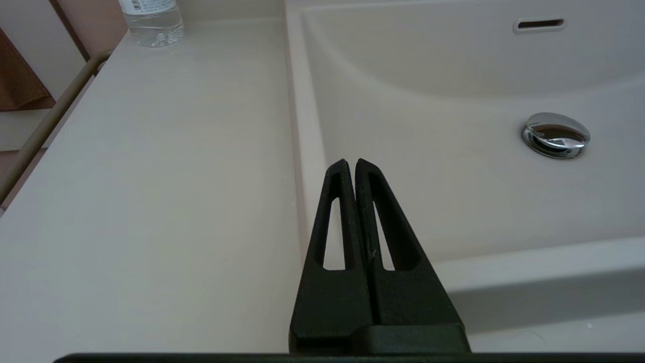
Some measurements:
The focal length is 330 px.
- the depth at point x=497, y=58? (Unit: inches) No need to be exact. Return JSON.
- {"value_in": 16}
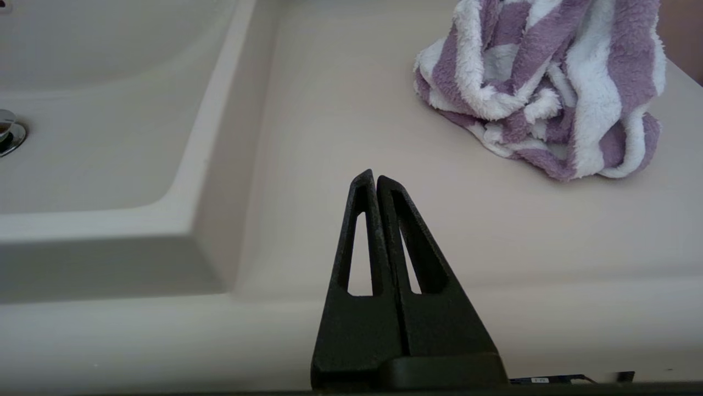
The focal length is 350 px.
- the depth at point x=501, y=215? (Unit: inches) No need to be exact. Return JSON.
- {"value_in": 9}
